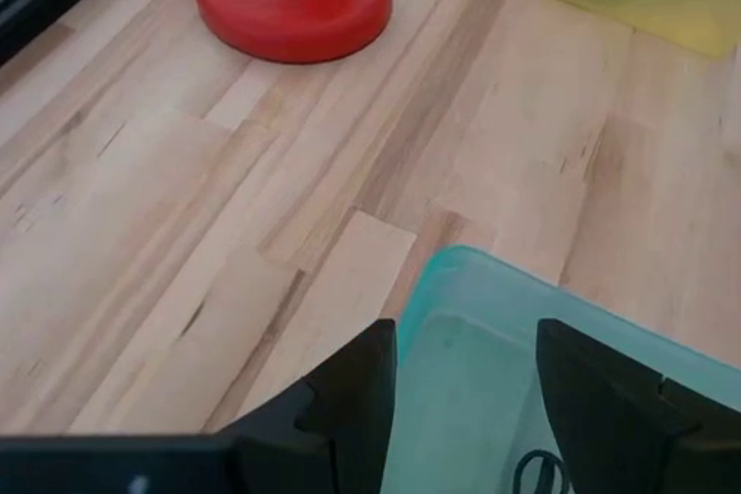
### What's the approach-axis offset to the teal bin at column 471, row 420 from the fingertips? [inches]
4.5 inches more.

### Would you say the end effector should go up or down, in its camera view, to point directly at the teal bin?
Down.

